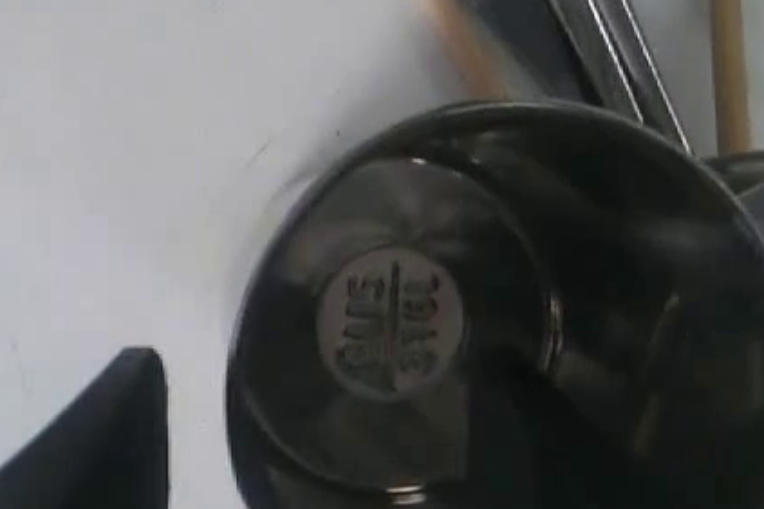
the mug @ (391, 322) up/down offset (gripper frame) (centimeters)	down by 2.8
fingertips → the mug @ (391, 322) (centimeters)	8.0
